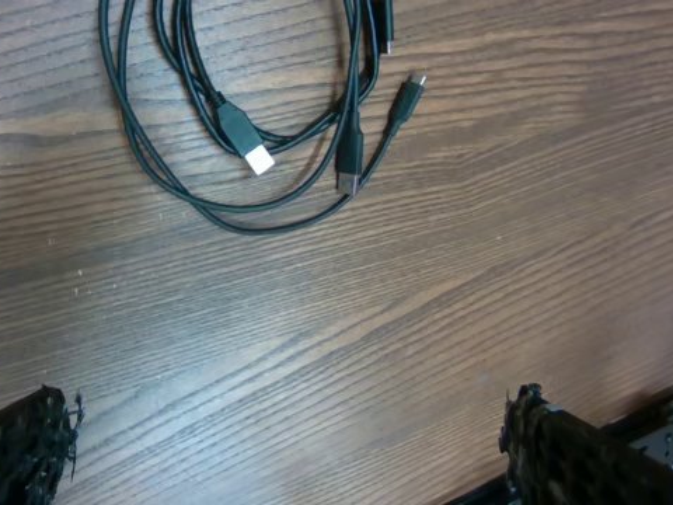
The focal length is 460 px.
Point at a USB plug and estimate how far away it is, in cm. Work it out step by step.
Location: (234, 124)
Edges: (222, 104), (265, 170)
Apparent size = √((265 - 222)² + (170 - 104)²) = 79 px
Physical size ≈ 4.1 cm
Distance from the camera = focal length · physical size / apparent size = 460 · 4.1 / 79 = 23.9 cm
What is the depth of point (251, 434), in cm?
31.4
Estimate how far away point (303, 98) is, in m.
0.267
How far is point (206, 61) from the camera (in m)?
0.245
